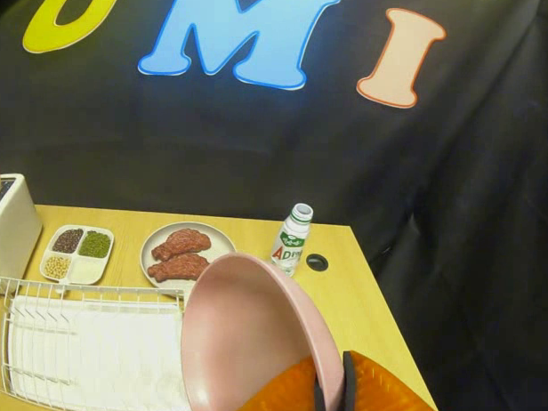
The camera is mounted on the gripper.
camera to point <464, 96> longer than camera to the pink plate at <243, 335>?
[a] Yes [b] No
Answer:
[a] Yes
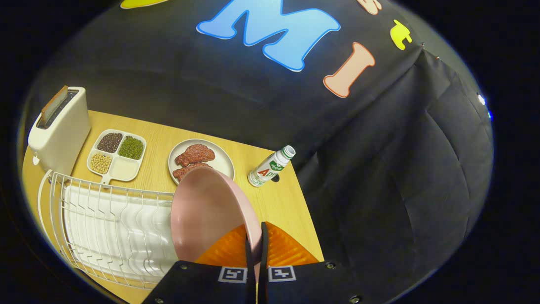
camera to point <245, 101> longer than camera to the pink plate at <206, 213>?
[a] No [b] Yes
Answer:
[b] Yes
